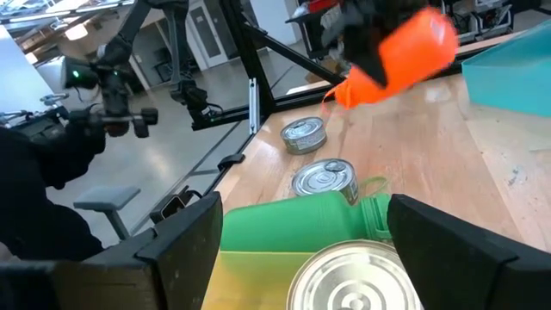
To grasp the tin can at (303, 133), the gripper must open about 8 cm.
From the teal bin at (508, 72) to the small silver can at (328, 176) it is 29 cm.
